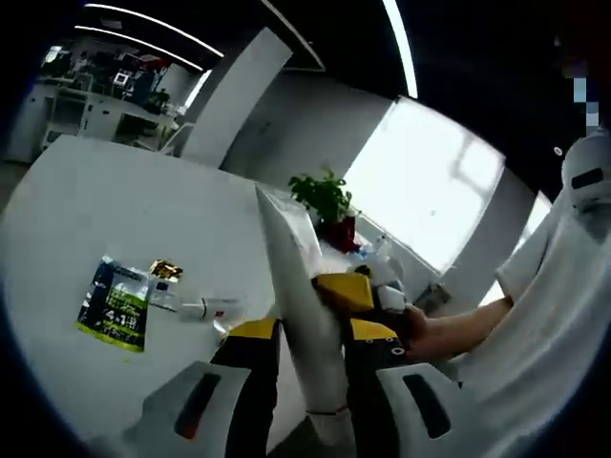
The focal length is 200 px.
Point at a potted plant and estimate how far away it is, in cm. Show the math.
Position in the image: (323, 195)
Edge pixels: (310, 175), (357, 247)
Size in the image = sqrt((357 - 310)^2 + (247 - 175)^2) = 86 px
Actual size ≈ 49.0 cm
Depth = focal length * actual size / size in the image = 200 * 49.0 / 86 = 114.0 cm
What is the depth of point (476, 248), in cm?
180.1
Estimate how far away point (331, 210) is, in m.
1.050
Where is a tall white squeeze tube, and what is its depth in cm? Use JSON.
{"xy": [310, 326], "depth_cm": 11.0}
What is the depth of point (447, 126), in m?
1.955
